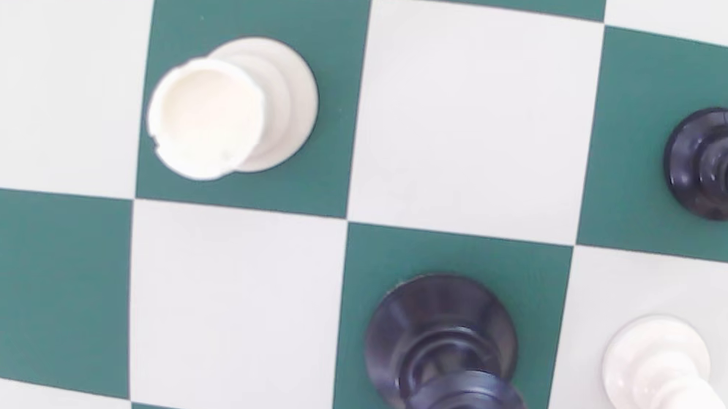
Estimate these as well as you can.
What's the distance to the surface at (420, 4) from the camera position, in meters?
Looks like 0.141 m.
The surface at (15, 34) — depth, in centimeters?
Maybe 14.6 cm.
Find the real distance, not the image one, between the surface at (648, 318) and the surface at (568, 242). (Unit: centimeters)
About 1.9 cm, straight-line.
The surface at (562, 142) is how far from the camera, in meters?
Roughly 0.143 m.
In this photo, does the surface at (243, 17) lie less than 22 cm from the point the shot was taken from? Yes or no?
yes
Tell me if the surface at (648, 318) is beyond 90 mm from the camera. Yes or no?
yes
